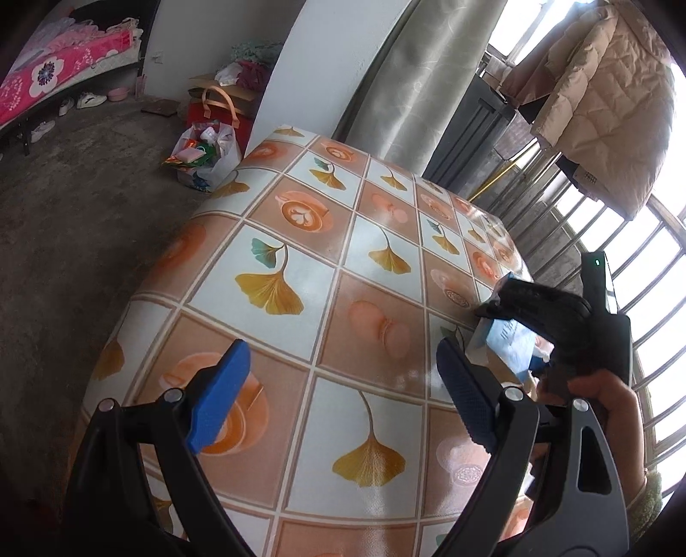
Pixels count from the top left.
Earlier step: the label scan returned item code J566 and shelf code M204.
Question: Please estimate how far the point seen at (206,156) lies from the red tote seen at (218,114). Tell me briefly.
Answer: About 186 millimetres apart.

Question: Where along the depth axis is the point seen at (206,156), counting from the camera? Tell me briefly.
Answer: Roughly 865 millimetres.

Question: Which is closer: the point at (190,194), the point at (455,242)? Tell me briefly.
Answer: The point at (455,242) is closer.

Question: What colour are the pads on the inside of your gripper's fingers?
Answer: Blue.

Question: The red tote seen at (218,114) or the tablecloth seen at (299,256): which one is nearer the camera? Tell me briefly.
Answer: The tablecloth is closer to the camera.

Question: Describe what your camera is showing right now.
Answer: A table with a checked cover of ginkgo leaves and coffee cups fills the view, with your gripper's blue-padded fingers in front, a hand holding a black device and a light blue and white box on the right, and a bed, bags and hanging jackets around the room.

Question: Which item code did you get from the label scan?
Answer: The item code from the label scan was J566.

